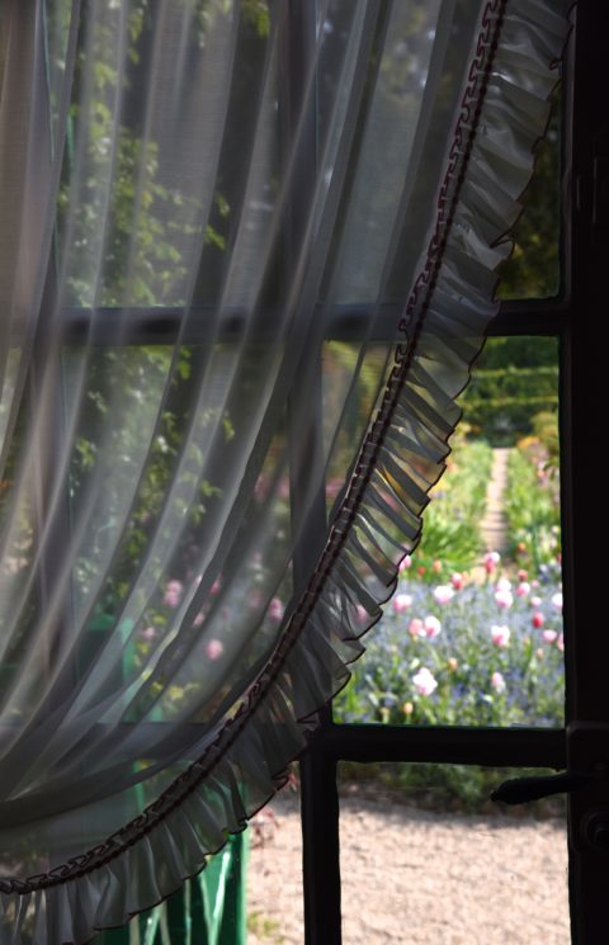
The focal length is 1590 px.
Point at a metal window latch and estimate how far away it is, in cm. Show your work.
Location: (546, 785)
Edges: (491, 795), (608, 774)
Span in pixels = √((608 - 491)² + (795 - 774)²) = 119 px
Actual span ≈ 11.5 cm
Depth = focal length × actual span / span in pixels = 1590 × 11.5 / 119 = 153.7 cm
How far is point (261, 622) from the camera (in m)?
1.550
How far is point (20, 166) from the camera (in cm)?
156.5
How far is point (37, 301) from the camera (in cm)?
156.6
